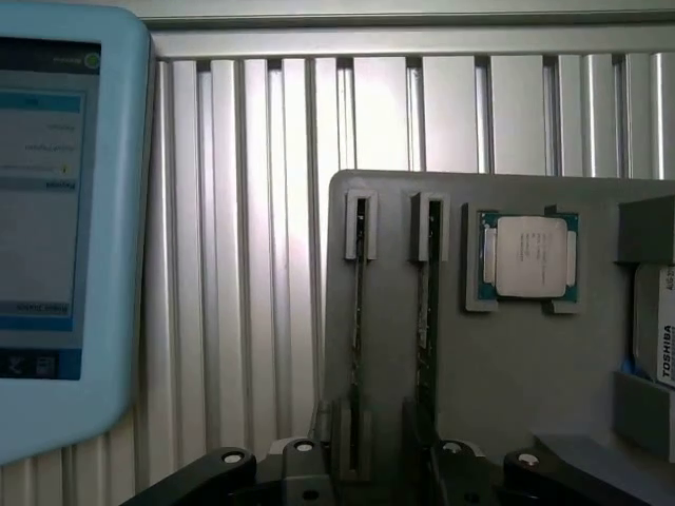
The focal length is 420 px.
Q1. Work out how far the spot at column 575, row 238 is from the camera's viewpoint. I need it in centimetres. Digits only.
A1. 21.8

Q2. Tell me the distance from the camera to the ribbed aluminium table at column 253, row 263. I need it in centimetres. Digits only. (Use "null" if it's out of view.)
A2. 23.5

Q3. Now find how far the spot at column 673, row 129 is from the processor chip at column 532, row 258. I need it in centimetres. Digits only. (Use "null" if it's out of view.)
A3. 12.4

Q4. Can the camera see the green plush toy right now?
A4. no

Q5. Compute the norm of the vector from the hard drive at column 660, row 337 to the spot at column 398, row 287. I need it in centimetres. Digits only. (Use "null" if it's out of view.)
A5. 13.2

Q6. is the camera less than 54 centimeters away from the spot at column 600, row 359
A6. yes

